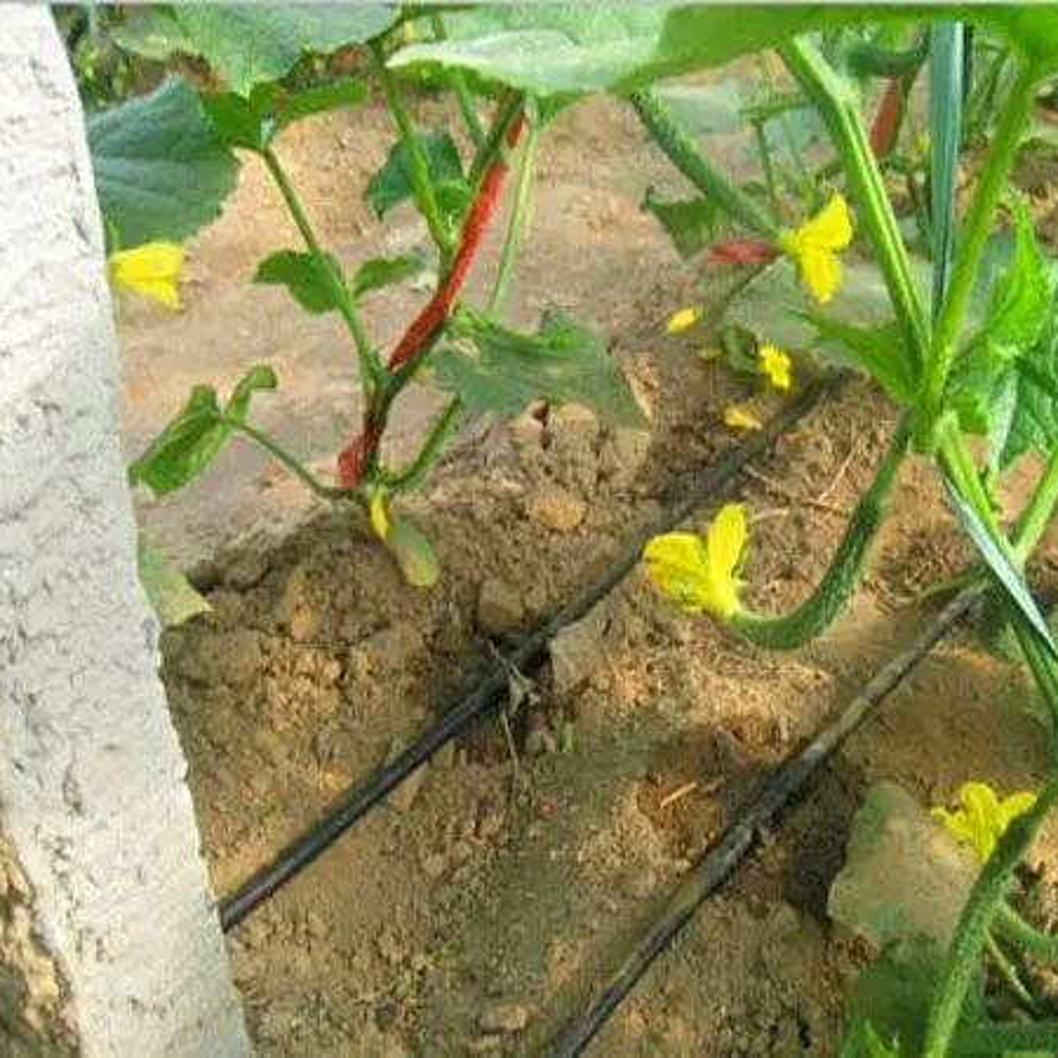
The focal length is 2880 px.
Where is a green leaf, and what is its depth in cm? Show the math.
Position in the image: (537, 370)
Edges: (436, 356), (628, 384)
Size in the image = sqrt((628 - 436)^2 + (384 - 356)^2) = 194 px
Real size ≈ 12.7 cm
Depth = focal length * real size / size in the image = 2880 * 12.7 / 194 = 188.5 cm
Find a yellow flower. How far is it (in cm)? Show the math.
Position in the image: (701, 565)
Edges: (666, 596), (744, 525)
Size in the image = sqrt((744 - 666)^2 + (596 - 525)^2) = 105 px
Real size ≈ 6.0 cm
Depth = focal length * real size / size in the image = 2880 * 6.0 / 105 = 164.6 cm
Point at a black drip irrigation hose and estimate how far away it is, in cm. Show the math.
Position in the image: (501, 673)
Edges: (224, 922), (840, 377)
Size in the image = sqrt((840 - 224)^2 + (922 - 377)^2) = 822 px
Real size ≈ 52.2 cm
Depth = focal length * real size / size in the image = 2880 * 52.2 / 822 = 182.9 cm
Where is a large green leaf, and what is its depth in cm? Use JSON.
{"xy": [1045, 370], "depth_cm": 139.6}
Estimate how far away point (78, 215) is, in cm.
129.6
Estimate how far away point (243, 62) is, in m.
1.495
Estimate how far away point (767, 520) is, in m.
2.102
